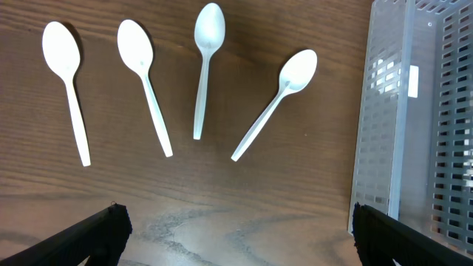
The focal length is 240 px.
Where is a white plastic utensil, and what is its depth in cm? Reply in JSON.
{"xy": [135, 48], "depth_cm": 28.8}
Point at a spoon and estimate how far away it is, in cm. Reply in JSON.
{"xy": [298, 70], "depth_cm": 30.4}
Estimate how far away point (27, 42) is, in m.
0.284
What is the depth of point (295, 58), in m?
0.304
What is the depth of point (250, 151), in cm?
29.6
